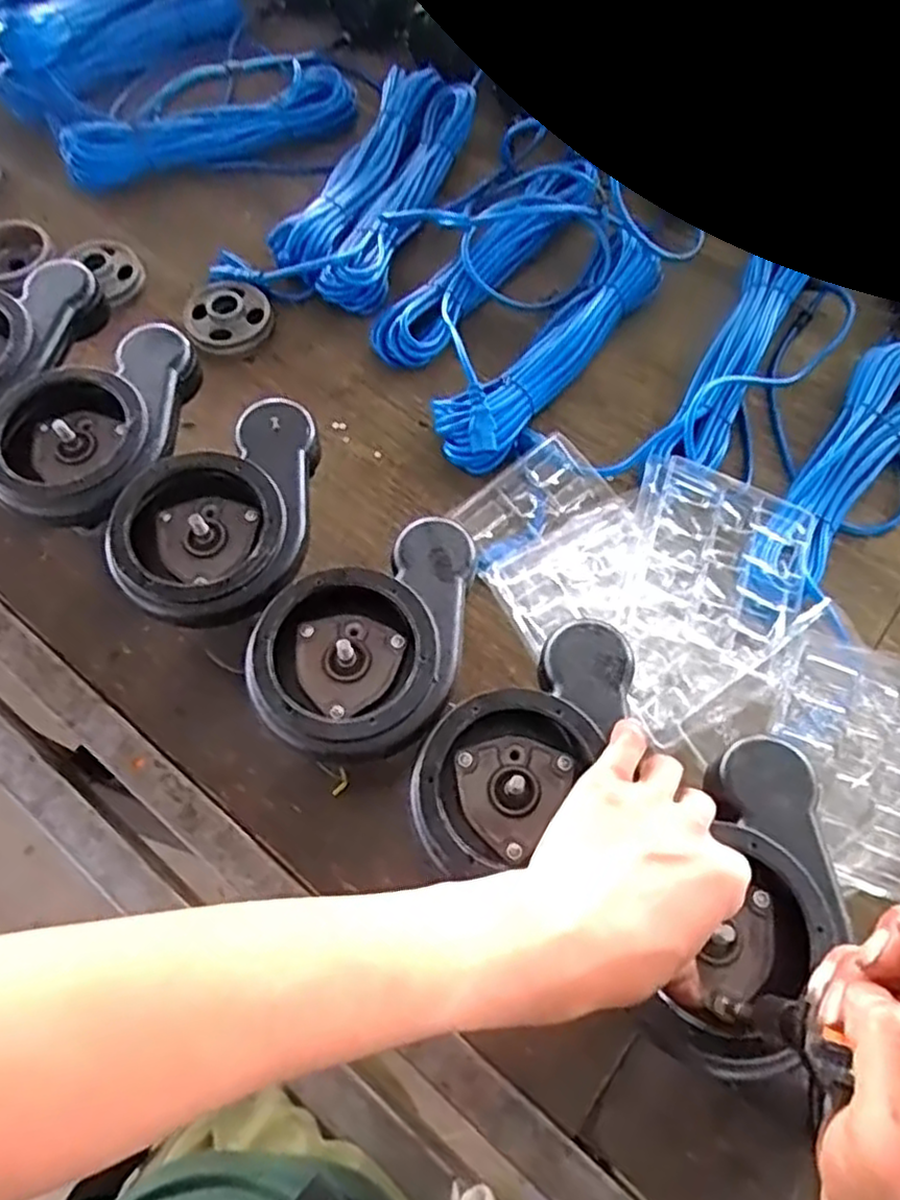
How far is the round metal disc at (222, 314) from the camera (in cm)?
76.2
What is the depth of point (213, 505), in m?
0.465
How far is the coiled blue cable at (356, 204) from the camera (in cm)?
83.4
